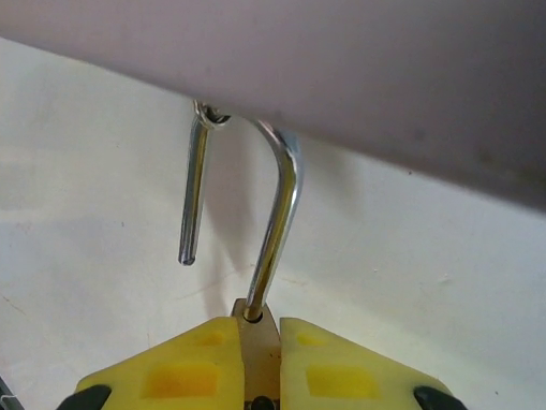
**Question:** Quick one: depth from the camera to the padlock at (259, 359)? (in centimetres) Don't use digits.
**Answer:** eight centimetres

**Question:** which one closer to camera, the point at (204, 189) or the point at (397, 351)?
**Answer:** the point at (397, 351)

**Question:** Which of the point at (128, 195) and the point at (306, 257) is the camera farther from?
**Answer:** the point at (128, 195)

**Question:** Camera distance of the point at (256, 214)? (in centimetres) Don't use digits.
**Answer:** thirteen centimetres

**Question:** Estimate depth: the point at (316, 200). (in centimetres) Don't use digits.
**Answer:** eleven centimetres

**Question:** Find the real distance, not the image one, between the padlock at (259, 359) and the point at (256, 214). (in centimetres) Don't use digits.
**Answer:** five centimetres

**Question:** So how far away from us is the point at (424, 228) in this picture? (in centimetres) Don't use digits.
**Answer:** ten centimetres

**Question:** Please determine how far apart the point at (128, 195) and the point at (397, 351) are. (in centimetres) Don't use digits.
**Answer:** twelve centimetres

